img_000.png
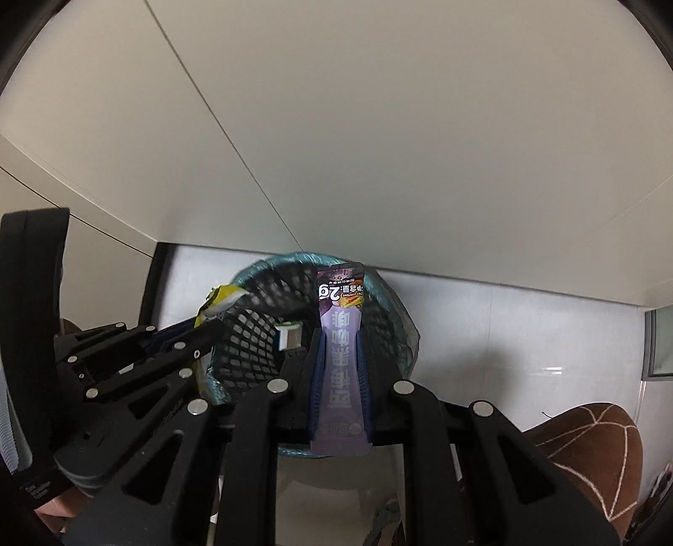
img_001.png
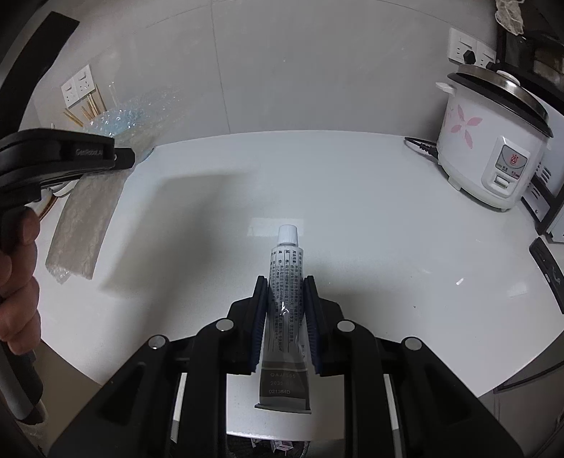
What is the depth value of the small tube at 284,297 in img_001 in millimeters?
Around 109 mm.
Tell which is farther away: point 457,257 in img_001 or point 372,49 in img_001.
Point 372,49 in img_001.
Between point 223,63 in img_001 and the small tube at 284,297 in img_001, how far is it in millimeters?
Around 479 mm.
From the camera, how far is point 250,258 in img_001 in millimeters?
Around 256 mm.
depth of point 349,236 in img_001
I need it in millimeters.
Around 268 mm.
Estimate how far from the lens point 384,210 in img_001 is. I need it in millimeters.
Around 295 mm.
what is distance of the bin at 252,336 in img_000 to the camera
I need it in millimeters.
Around 430 mm.
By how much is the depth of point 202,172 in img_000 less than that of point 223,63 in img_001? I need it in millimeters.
131 mm.
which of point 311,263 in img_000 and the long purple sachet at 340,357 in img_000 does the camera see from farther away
Point 311,263 in img_000.
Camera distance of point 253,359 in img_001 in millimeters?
Around 66 mm.
